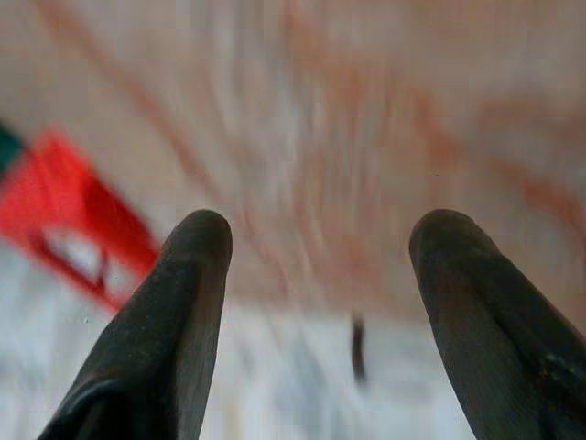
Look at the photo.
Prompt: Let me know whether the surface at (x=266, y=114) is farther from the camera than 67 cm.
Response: no

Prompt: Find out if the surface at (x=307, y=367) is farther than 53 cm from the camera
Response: yes

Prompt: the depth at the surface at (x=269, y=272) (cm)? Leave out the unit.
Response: 51.7

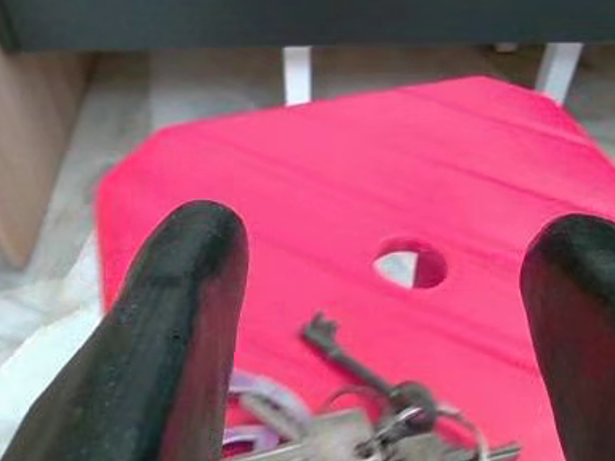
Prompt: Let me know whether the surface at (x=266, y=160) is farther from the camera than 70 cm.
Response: no

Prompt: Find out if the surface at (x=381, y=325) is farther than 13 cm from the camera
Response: yes

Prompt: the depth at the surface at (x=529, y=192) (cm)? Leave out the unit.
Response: 31.2

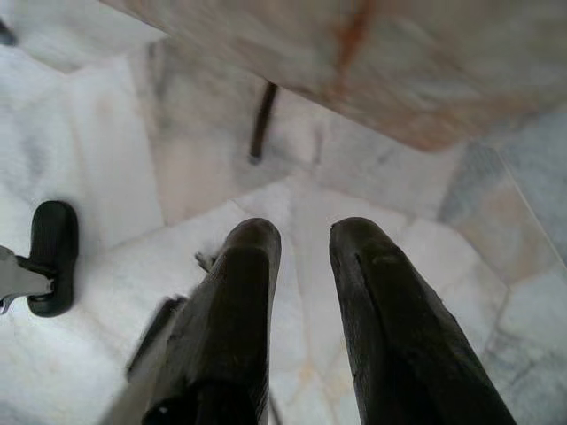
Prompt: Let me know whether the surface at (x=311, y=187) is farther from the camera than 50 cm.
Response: yes

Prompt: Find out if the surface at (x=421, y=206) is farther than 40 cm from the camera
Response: yes

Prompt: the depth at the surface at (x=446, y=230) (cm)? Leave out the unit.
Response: 69.9

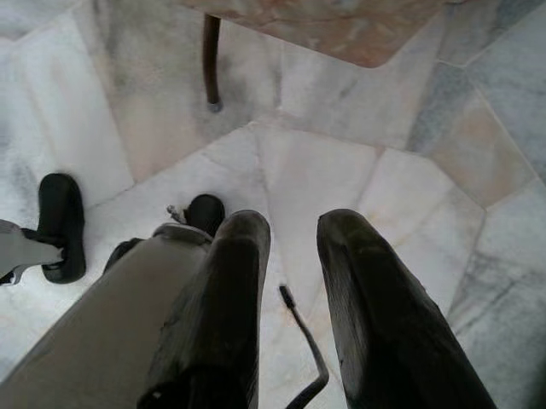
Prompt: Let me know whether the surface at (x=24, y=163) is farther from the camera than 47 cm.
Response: yes

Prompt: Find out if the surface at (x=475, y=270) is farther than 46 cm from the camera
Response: yes

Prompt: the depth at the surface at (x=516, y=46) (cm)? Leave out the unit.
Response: 65.4

